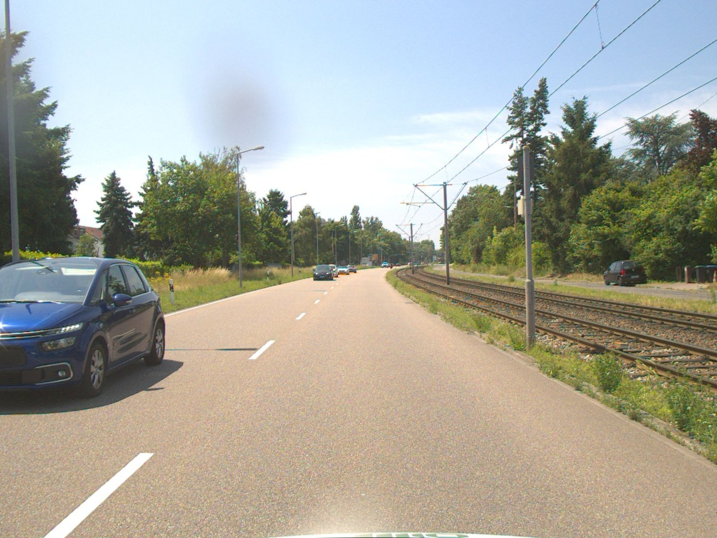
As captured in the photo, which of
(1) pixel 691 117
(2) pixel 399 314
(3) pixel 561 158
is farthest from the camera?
(3) pixel 561 158

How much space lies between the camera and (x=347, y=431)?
666 cm

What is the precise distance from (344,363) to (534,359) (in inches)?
121

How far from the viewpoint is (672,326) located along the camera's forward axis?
17.0m

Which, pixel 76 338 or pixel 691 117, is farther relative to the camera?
pixel 691 117

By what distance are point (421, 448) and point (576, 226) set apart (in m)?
55.3

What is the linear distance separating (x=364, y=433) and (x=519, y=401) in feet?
7.79

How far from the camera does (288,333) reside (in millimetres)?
16384

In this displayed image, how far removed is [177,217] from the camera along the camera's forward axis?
64.2 meters

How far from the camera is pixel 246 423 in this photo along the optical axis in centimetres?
707

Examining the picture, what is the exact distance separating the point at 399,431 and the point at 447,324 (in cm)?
1238

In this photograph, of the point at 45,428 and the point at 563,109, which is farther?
the point at 563,109

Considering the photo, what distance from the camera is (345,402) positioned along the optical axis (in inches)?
320

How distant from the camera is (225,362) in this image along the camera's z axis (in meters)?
11.6

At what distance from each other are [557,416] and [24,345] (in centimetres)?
616

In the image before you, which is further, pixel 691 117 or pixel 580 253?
pixel 580 253

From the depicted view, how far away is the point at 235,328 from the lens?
17.8 meters

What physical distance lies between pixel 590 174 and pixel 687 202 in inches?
766

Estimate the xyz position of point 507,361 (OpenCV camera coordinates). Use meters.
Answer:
(2.42, 1.43, 11.68)

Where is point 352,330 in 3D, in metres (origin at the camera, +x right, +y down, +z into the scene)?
(-0.14, 1.39, 17.36)

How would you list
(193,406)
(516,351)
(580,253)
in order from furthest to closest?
(580,253) → (516,351) → (193,406)

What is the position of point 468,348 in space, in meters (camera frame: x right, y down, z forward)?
(2.06, 1.41, 13.52)

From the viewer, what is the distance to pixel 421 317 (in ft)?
70.6
